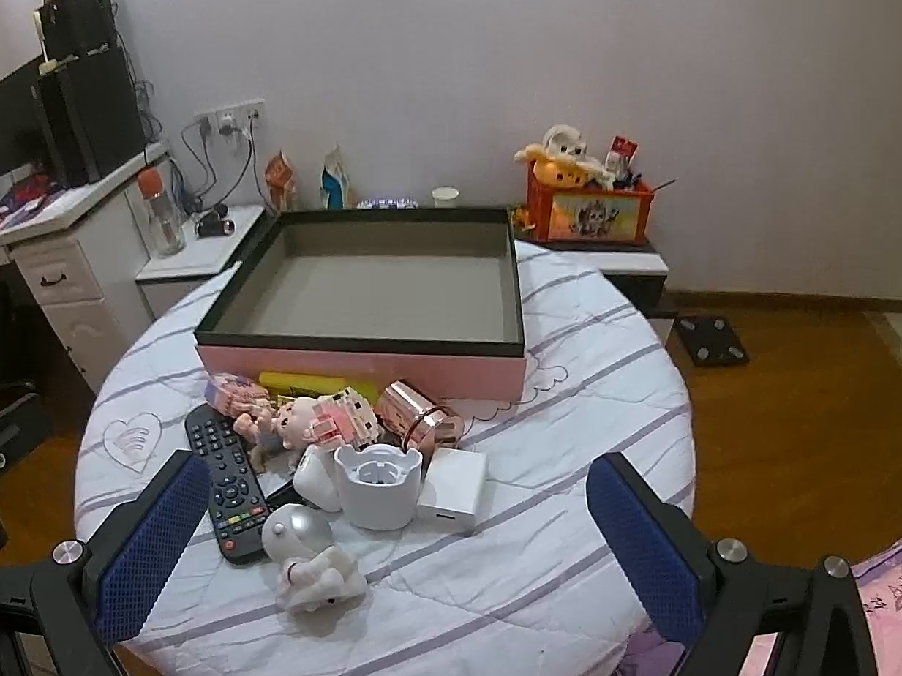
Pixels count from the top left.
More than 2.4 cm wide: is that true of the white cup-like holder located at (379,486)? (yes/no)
Yes.

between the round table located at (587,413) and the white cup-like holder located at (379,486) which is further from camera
The round table.

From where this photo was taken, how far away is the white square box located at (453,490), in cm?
Approx. 27.8 cm.

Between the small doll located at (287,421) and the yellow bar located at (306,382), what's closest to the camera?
The small doll.

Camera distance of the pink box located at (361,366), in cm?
Approx. 35.8 cm.

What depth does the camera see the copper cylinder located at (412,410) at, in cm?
Approx. 31.4 cm.

